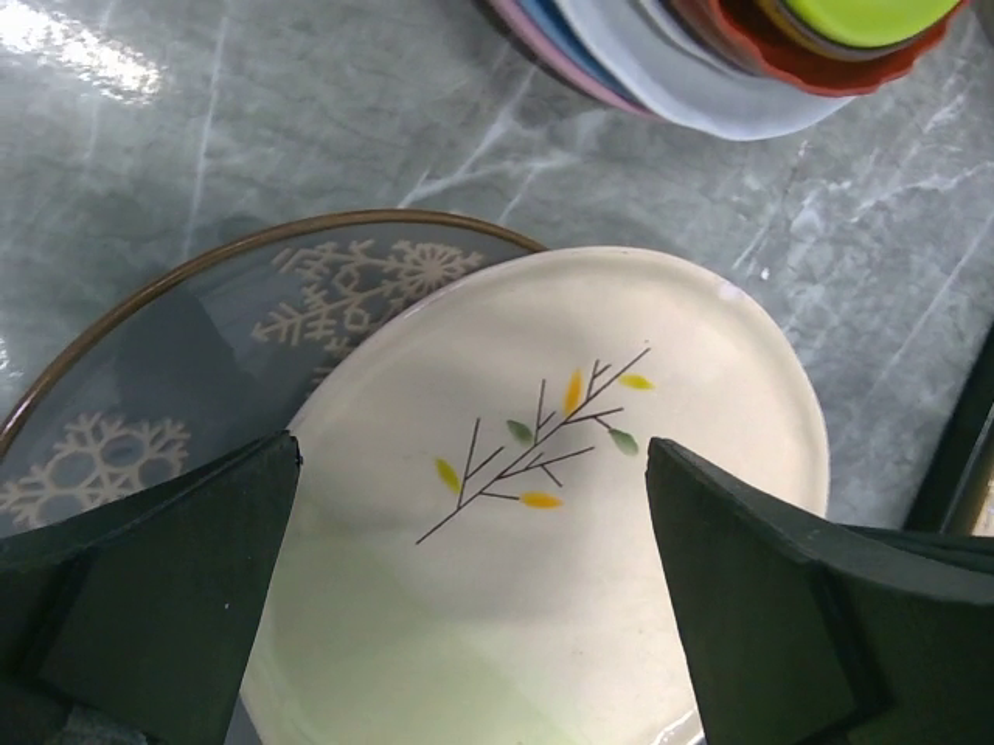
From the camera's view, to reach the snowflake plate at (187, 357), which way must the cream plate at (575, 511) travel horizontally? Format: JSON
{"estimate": "left"}

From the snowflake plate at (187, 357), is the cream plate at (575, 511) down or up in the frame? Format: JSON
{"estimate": "down"}

